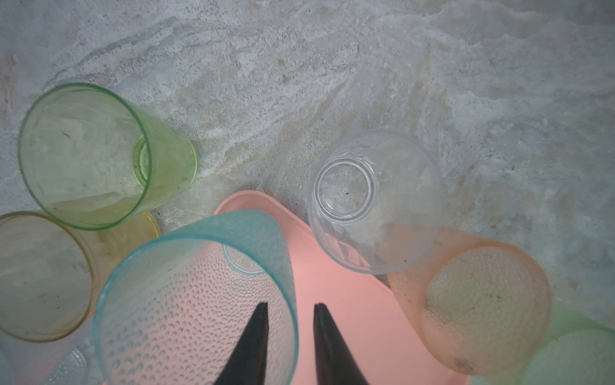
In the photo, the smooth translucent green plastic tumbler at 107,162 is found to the left of the gripper.
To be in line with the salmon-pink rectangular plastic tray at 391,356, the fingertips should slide 0.097 meters to the right.
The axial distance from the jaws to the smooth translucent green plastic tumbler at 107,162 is 0.124 meters.
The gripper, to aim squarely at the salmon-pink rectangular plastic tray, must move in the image down.
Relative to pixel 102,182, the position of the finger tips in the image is lower.
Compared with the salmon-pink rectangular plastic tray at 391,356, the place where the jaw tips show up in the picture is higher.
